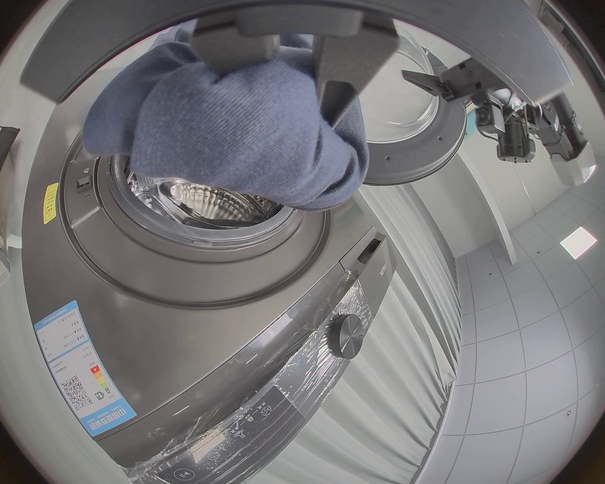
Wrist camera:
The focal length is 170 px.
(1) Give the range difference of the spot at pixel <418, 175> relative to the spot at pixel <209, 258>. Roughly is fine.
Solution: About 118mm further away.
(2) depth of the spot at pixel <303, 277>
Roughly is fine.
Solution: Maybe 223mm.
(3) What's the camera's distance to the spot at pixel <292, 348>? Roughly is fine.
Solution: The camera is 164mm from the spot at pixel <292, 348>.
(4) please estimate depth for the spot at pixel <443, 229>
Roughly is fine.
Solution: I'd estimate 3260mm.
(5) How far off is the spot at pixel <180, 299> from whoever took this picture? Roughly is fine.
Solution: It's 136mm away.
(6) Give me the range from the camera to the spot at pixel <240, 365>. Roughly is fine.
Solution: Estimated at 134mm.
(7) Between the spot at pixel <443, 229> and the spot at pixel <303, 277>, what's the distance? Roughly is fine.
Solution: They're about 4412mm apart.
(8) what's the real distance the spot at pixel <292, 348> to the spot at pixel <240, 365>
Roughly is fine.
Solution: ~55mm
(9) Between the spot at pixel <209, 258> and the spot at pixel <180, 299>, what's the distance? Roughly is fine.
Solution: Best guess: 55mm.
